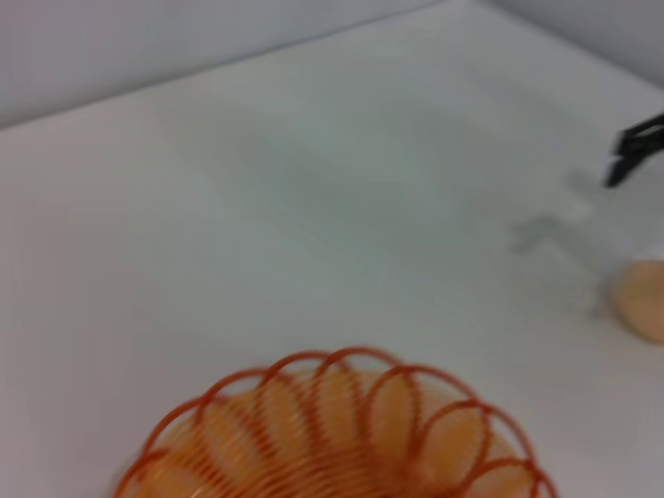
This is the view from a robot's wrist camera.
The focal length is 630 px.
How much deeper does the pastry located at (643, 300) sit in the image than pixel (541, 438)? Tell me briefly.
About 0.086 meters further away.
Find the distance between pixel (195, 474) and the pastry located at (643, 300). Tell me briefly.
Straight line: 0.326 meters.
Is pixel (44, 240) more in the foreground than pixel (470, 109)?
Yes.
